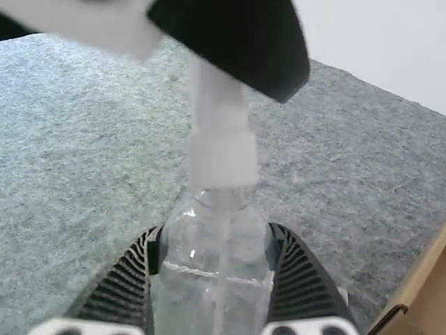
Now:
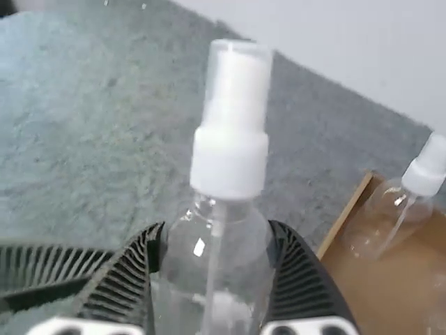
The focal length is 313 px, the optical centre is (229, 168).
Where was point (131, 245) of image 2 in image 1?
on the gripper
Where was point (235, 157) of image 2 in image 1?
moved
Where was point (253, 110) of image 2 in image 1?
moved
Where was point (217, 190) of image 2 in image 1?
moved
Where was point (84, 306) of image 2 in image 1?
on the gripper
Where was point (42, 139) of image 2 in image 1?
[95, 115]
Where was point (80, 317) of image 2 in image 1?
on the gripper
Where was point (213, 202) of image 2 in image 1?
moved
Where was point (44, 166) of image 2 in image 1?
[91, 137]
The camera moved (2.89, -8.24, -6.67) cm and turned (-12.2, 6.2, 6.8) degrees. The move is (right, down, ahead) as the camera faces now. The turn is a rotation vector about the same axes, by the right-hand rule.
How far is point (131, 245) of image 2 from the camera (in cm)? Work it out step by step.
Match in image 1: it moves with the camera, so can't triangulate
Depth ≈ 11.2 cm
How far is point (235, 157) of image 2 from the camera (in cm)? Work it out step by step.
Match in image 1: it moved, so can't triangulate
Depth ≈ 9.7 cm
